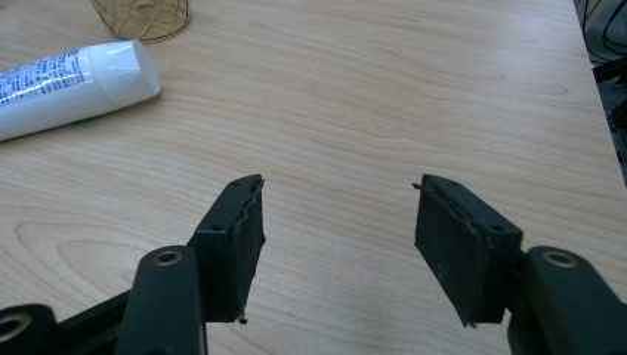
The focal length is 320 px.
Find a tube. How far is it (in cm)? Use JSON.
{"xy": [86, 82], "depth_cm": 18.5}
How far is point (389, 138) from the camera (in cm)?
20.0
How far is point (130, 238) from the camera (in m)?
0.16
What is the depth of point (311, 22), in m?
0.28
